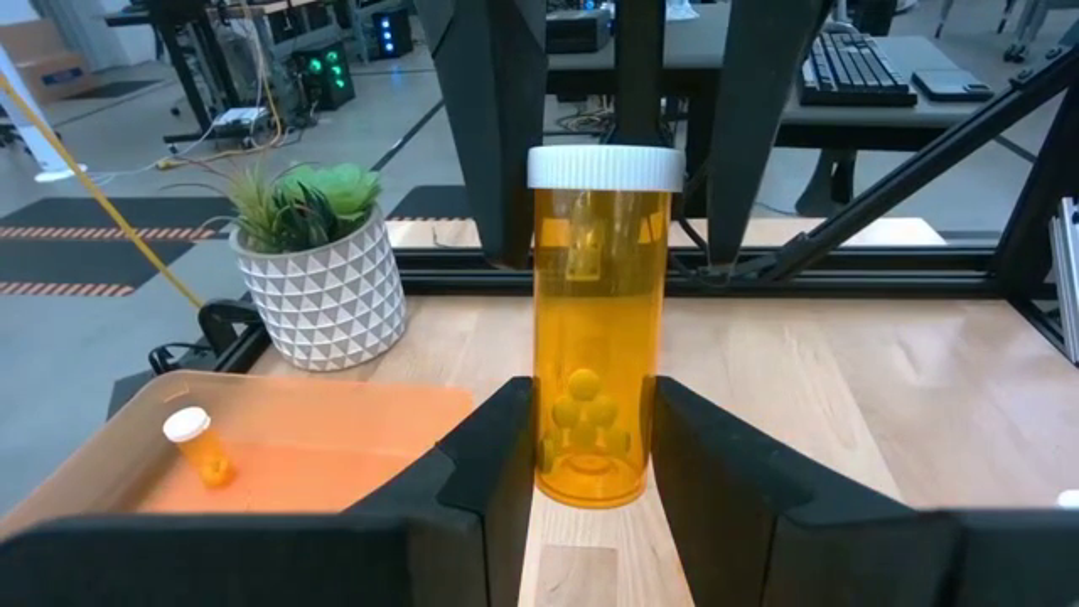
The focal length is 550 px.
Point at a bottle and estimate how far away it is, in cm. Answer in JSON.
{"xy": [604, 186], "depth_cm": 8.4}
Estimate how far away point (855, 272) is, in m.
0.551
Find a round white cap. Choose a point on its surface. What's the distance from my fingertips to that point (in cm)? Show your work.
Where the fingertips would meet: pixel (594, 404), depth ≈ 11.0 cm
Round white cap: pixel (567, 167), depth ≈ 8.5 cm
Ahead = object depth - fingertip depth = 8.5 - 11.0 = -2.5 cm
Right of the fingertips ≈ -0.6 cm
Down from the fingertips ≈ -4.1 cm
Distance = √(ahead² + right² + down²) = √((-2.5)² + (-0.6)² + (-4.1)²) = 4.8 cm
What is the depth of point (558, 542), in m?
0.349
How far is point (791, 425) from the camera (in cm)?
41.3
